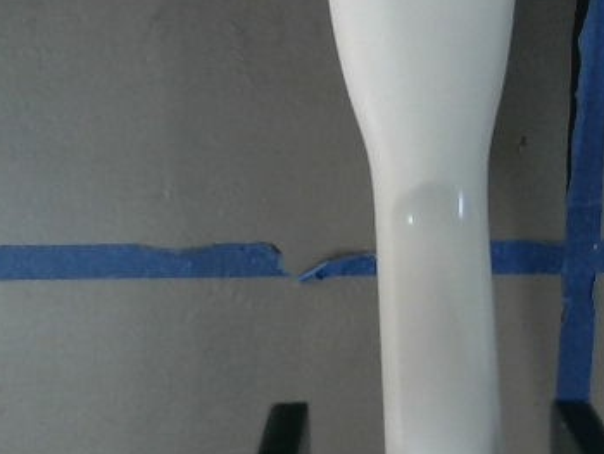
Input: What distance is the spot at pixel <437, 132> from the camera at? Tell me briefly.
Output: From the viewpoint of this photo, the spot at pixel <437, 132> is 6.0 inches away.
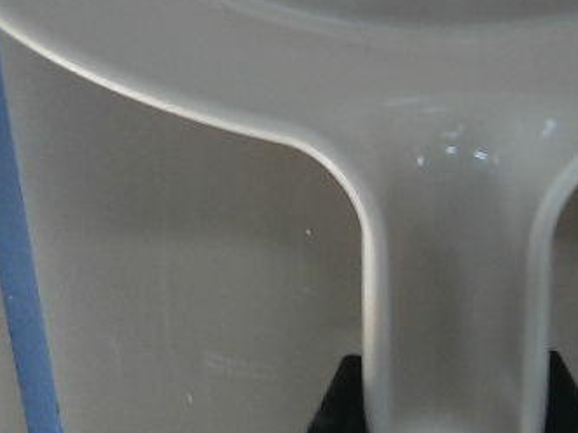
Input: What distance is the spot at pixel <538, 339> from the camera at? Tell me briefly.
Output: From the viewpoint of this photo, the spot at pixel <538, 339> is 5.3 inches away.
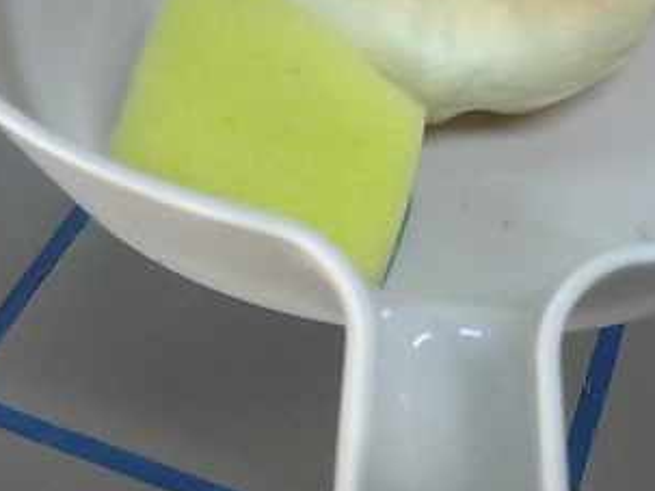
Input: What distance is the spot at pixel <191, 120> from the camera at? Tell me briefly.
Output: From the viewpoint of this photo, the spot at pixel <191, 120> is 7.1 inches away.
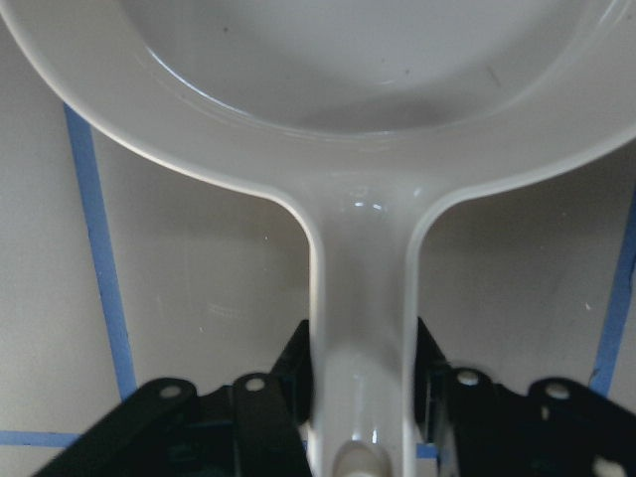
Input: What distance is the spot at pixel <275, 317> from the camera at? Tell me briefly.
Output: From the viewpoint of this photo, the spot at pixel <275, 317> is 8.7 inches away.
